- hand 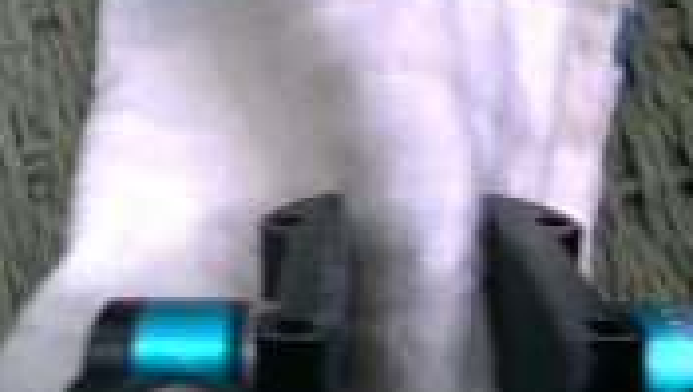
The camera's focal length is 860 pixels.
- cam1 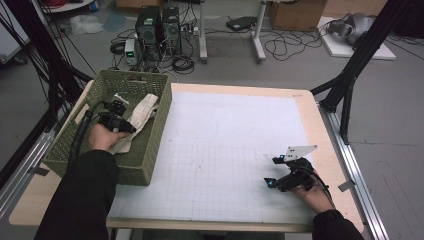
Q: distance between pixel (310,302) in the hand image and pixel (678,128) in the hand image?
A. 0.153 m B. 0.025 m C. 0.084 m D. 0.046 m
C
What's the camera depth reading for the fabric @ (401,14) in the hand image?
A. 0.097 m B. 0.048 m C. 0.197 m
A
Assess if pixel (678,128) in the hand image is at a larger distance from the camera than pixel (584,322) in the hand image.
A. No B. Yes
B
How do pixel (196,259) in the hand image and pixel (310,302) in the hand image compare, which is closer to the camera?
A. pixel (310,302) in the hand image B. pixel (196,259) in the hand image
A
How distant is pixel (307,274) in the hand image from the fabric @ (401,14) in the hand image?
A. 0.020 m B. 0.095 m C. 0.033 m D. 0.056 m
C
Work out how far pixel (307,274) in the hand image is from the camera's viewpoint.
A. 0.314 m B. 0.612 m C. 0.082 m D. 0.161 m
C
